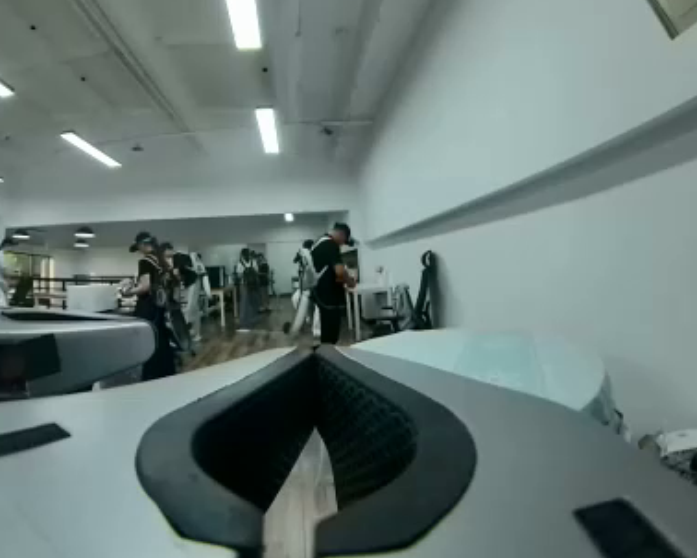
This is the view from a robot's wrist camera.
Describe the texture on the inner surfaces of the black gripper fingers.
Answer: ridged, grid-like texture
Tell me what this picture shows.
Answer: A wide-angle view over a gripper shows a large white room with strip lights on the ceiling and several people in dark caps standing in the background.
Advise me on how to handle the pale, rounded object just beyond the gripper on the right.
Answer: Approach it slowly and grip it gently by an edge so it doesn't get scratched or knocked over.
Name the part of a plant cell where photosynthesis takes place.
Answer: Photosynthesis takes place in the chloroplasts.
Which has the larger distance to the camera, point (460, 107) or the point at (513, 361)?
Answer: point (460, 107)
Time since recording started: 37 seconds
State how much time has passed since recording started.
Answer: 37 seconds have passed since recording started.
